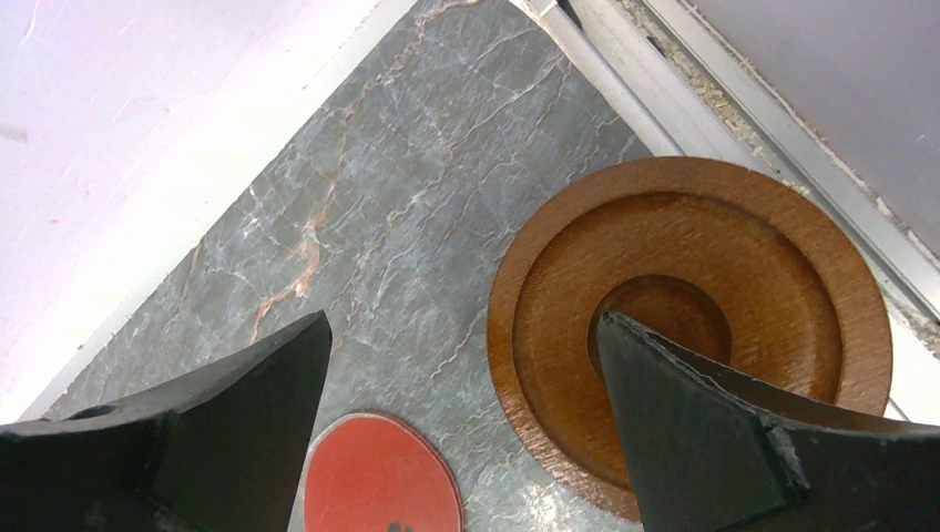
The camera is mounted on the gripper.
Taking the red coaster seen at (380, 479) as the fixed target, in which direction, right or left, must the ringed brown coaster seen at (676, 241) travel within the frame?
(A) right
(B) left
(B)
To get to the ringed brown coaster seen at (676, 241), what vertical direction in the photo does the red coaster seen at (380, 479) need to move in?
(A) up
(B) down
(A)
